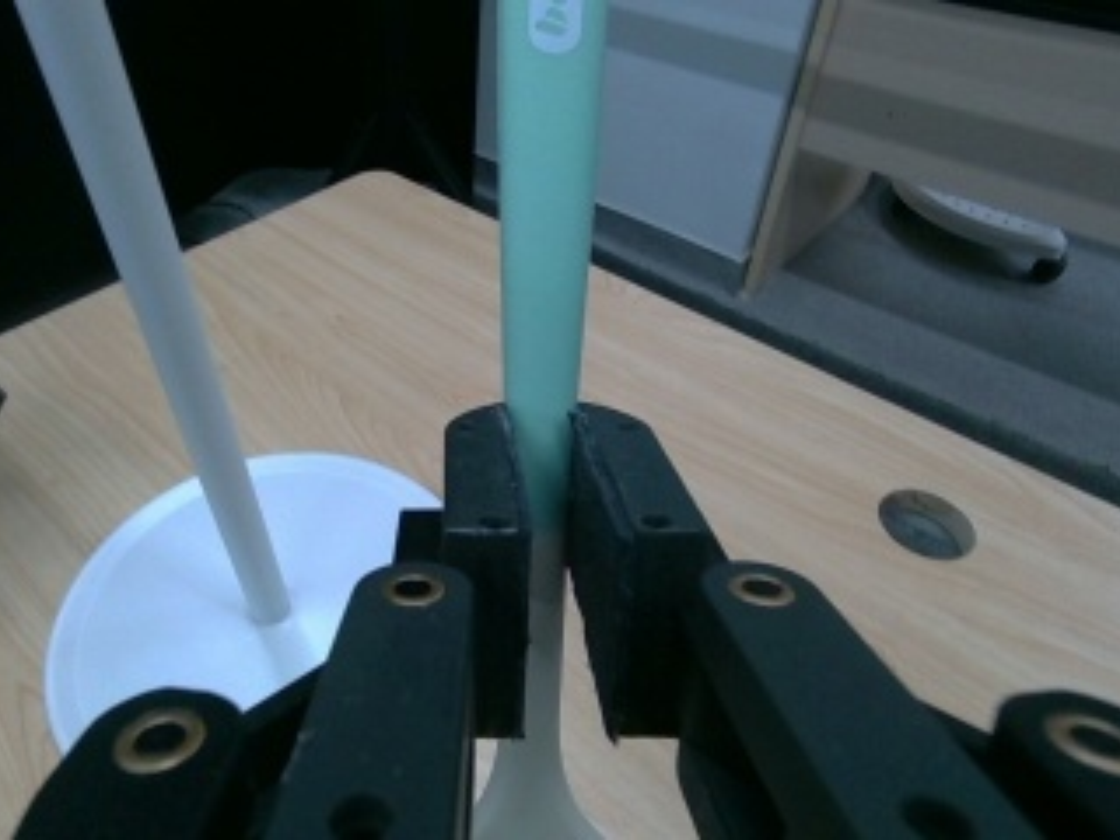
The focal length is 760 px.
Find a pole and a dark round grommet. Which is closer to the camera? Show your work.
Pole: pixel (155, 299), depth ≈ 22.9 cm
Dark round grommet: pixel (929, 523), depth ≈ 41.9 cm
Depths: 22.9 < 41.9
Answer: pole
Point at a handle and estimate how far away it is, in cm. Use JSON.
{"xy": [547, 225], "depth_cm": 8.7}
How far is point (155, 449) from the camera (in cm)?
45.9
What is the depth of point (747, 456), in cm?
45.4
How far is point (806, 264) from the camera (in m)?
1.70
